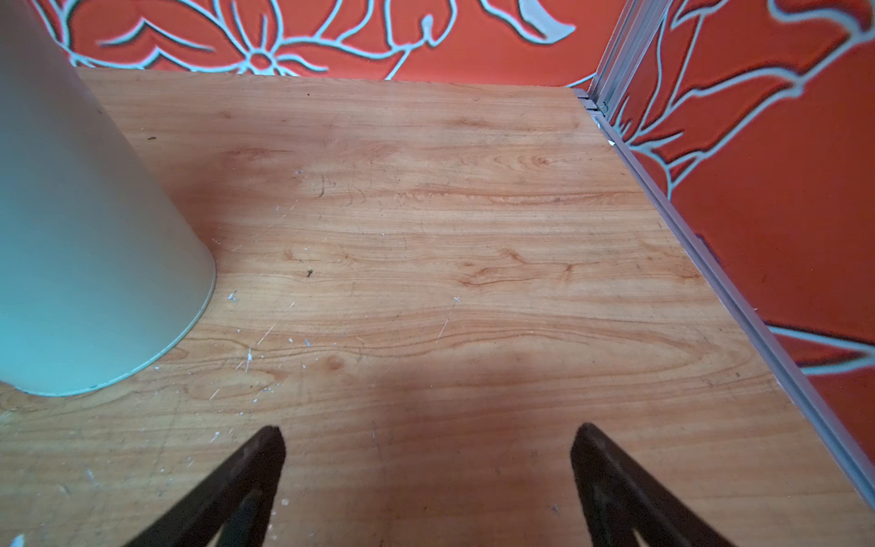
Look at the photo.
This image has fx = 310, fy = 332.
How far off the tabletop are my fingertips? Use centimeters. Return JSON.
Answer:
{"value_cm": 6.3}
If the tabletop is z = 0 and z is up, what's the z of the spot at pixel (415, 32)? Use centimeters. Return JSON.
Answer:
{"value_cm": 3.6}
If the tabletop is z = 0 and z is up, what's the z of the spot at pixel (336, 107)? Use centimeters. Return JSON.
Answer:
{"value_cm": 0.0}
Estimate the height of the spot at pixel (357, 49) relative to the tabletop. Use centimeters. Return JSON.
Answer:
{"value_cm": 1.6}
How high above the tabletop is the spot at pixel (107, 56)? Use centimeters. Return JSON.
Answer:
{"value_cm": 0.0}
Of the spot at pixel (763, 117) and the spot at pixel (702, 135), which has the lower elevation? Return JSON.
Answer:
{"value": "spot at pixel (702, 135)"}
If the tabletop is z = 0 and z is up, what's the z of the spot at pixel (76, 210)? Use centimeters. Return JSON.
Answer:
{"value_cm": 8.1}
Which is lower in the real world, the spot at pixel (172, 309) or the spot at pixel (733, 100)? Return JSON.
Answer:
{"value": "spot at pixel (172, 309)"}
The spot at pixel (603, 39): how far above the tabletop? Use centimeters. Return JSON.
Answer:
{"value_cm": 4.0}
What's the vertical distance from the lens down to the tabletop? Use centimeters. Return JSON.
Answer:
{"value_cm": 16.9}
